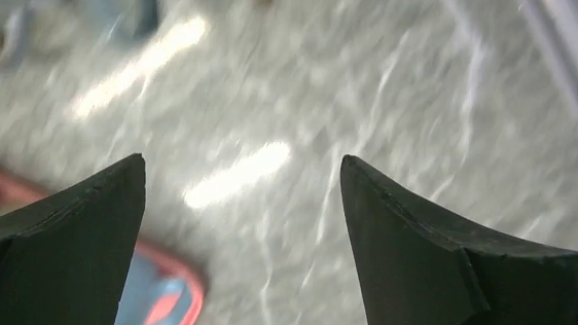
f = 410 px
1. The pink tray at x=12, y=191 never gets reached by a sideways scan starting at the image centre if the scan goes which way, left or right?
Right
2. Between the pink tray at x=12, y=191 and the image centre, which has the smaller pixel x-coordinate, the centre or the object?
The object
